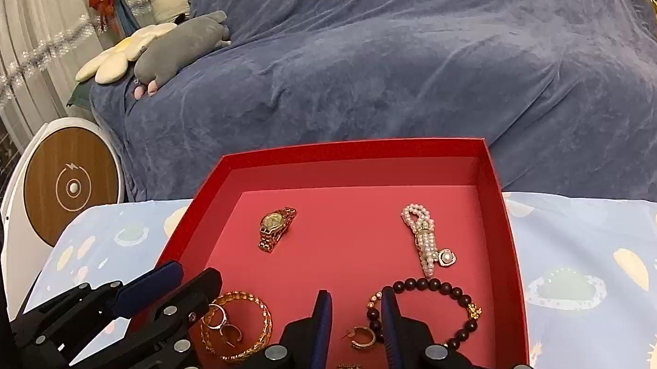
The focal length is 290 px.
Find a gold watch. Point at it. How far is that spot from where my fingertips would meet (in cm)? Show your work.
Where the fingertips would meet: at (357, 302), depth ≈ 12.9 cm
Gold watch: at (276, 226), depth ≈ 22.9 cm
Ahead = object depth - fingertip depth = 22.9 - 12.9 = 10.0 cm
Right of the fingertips ≈ -6.5 cm
Down from the fingertips ≈ -3.4 cm
Straight-line distance = √(ahead² + right² + down²) = √(10.0² + (-6.5)² + (-3.4)²) = 12.4 cm
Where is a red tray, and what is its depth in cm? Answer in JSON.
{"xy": [491, 231], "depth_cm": 18.5}
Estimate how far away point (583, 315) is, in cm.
14.3
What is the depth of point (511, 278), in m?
0.136
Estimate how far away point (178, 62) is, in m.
0.782
